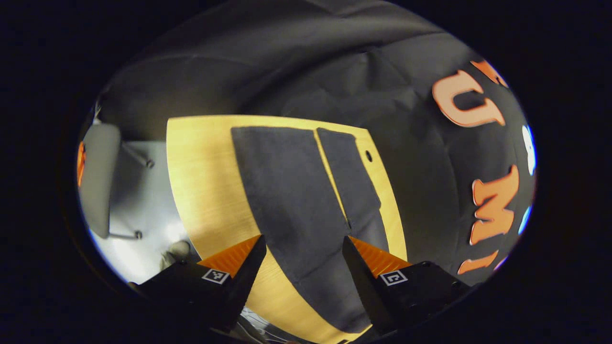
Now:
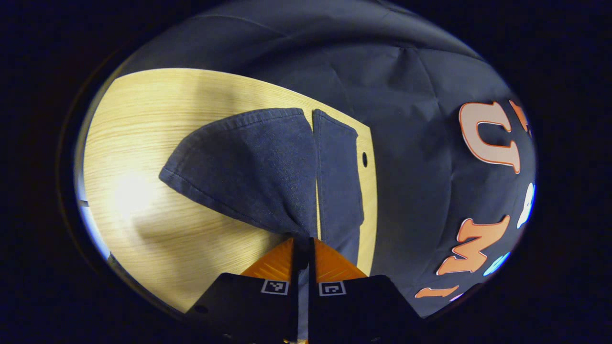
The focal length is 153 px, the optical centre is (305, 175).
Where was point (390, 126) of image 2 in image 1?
[382, 124]
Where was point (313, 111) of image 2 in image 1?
[316, 128]
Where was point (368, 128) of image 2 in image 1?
[366, 130]
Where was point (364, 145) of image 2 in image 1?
[365, 144]
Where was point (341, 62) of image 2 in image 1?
[324, 81]
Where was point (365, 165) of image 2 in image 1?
[370, 160]
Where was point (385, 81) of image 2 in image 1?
[365, 86]
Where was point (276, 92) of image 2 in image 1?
[289, 122]
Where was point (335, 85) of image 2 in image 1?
[327, 101]
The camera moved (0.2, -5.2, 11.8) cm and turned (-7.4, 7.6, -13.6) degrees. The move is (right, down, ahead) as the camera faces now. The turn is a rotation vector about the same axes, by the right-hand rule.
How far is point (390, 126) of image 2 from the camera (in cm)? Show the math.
In image 1: (382, 124)
Lens distortion: too large to triangulate
Depth ≈ 57.6 cm
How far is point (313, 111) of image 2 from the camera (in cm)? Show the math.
In image 1: (316, 128)
Lens distortion: too large to triangulate
Depth ≈ 27.4 cm
